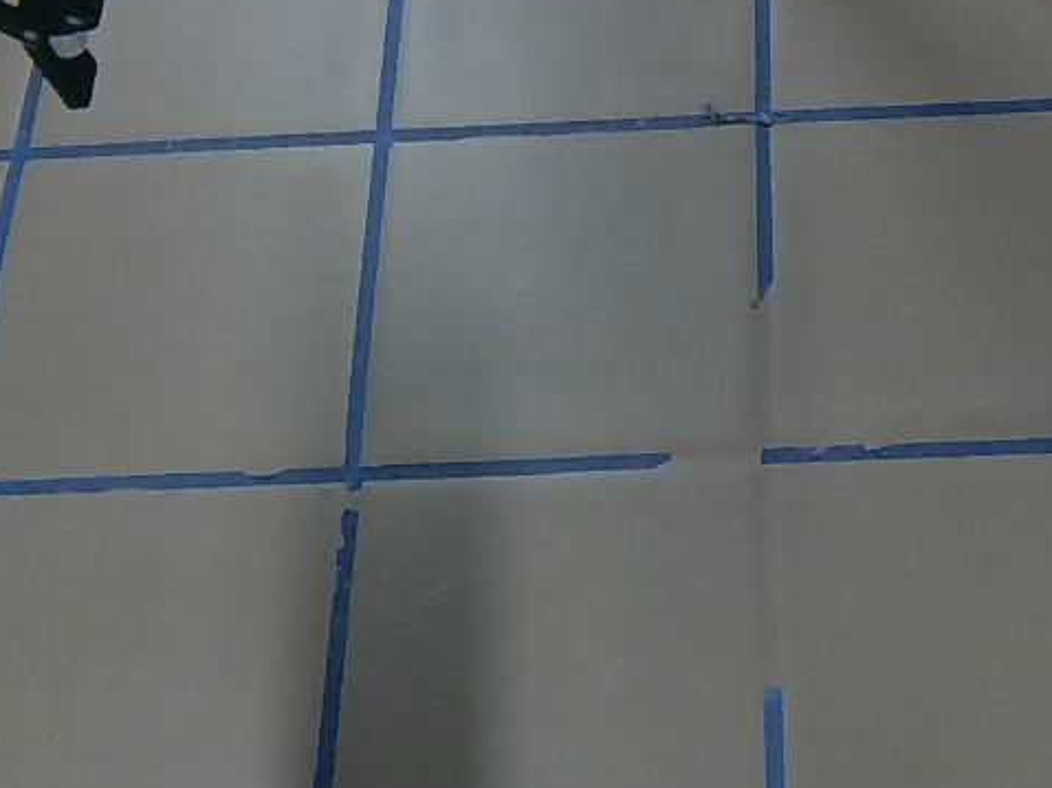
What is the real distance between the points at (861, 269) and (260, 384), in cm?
36.9
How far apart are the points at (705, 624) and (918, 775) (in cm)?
14.1
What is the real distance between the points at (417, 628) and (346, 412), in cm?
14.5
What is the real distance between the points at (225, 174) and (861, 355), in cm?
42.8
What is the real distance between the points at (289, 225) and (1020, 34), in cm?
48.4
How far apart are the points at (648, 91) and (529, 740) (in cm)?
43.0
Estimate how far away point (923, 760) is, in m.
0.806
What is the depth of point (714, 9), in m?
1.025
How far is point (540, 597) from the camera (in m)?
0.859
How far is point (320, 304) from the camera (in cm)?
94.4
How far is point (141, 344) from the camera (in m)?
0.940
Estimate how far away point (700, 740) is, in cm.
81.7
